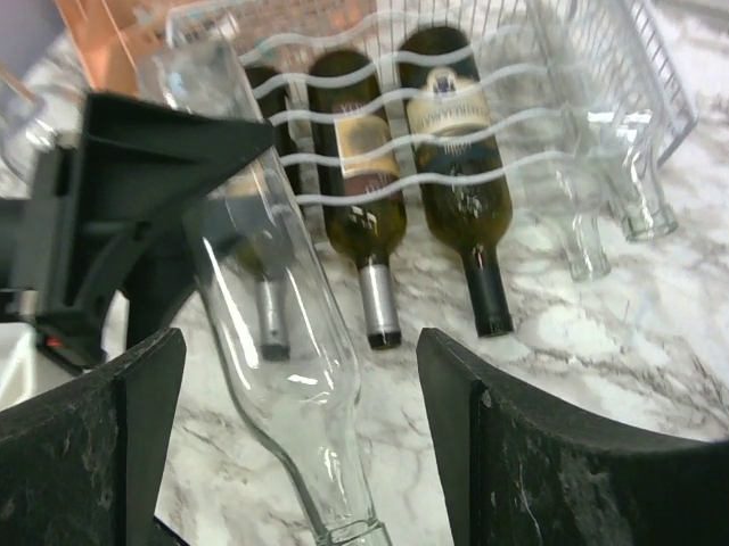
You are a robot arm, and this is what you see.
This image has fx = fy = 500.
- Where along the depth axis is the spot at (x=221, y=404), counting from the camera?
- 45.1 centimeters.
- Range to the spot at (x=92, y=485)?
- 8.5 centimeters.
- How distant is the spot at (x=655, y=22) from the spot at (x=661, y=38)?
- 1.4 centimeters.
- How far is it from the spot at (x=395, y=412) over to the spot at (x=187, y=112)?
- 31.6 centimeters.
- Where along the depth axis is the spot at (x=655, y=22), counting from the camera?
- 36.5 centimeters.
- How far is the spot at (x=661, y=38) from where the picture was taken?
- 36.0 centimeters.
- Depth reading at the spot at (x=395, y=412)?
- 43.8 centimeters.
